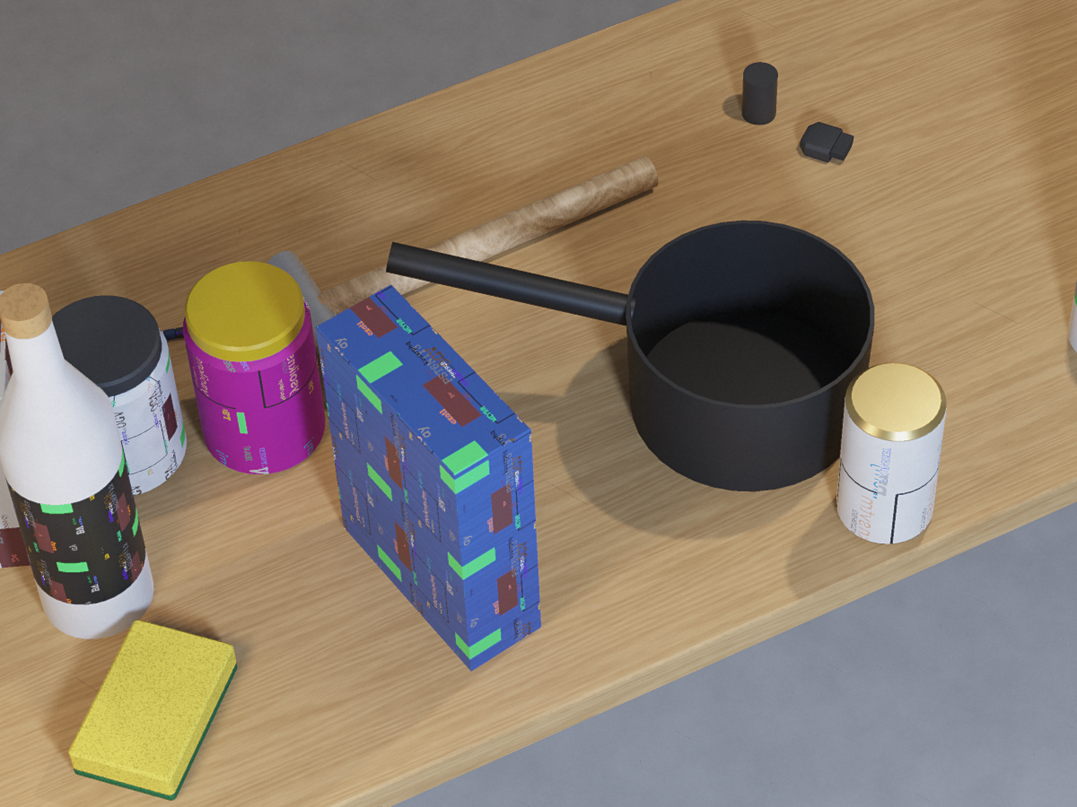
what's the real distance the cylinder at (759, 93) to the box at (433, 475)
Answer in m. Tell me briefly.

A string stretched from the cylinder at (759, 93) to the box at (433, 475) would measure 0.55 metres.

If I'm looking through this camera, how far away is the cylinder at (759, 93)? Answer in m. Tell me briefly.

The estimated depth of the cylinder at (759, 93) from the camera is 2.17 metres.

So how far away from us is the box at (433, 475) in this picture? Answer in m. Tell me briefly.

From the lens, the box at (433, 475) is about 1.75 metres away.

